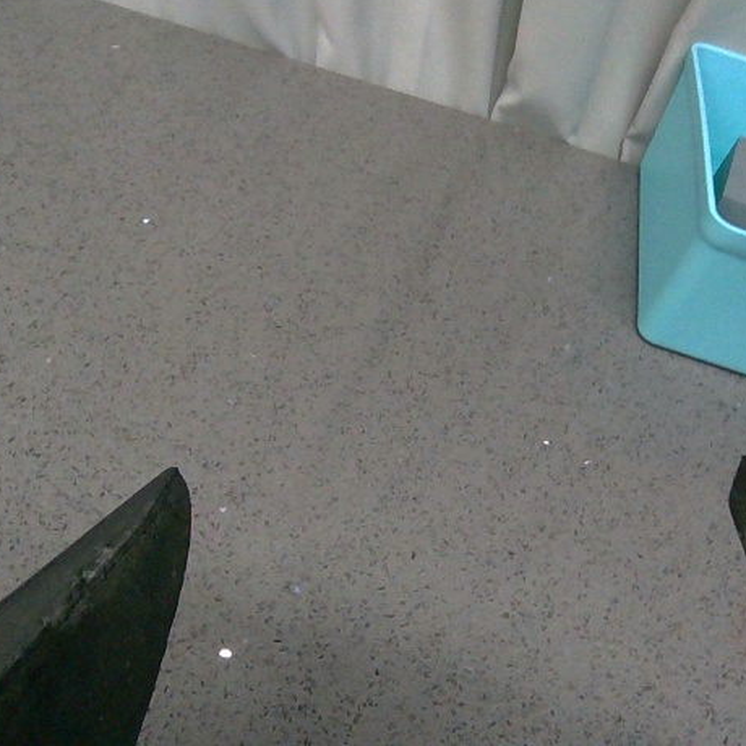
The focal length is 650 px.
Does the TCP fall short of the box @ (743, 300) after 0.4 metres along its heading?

No.

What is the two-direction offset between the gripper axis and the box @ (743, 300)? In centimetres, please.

right: 19.4, down: 8.6

